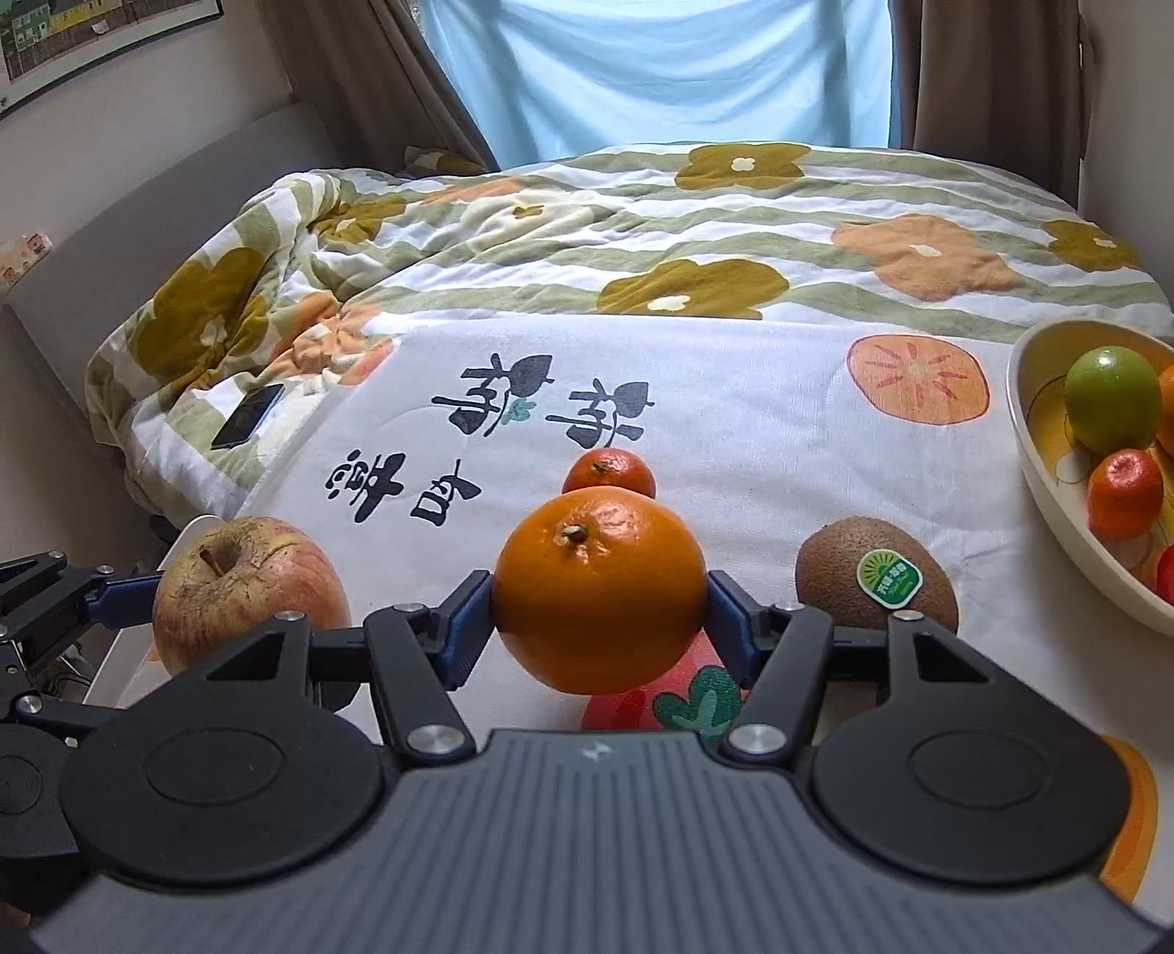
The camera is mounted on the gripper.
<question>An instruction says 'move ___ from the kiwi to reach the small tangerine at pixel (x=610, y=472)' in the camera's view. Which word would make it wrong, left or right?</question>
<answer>Right</answer>
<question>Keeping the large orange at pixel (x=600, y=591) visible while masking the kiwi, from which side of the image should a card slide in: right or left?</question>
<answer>Right</answer>
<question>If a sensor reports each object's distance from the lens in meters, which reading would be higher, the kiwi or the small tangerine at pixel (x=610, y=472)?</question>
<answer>The small tangerine</answer>
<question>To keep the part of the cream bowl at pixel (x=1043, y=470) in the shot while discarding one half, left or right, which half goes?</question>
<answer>Left</answer>
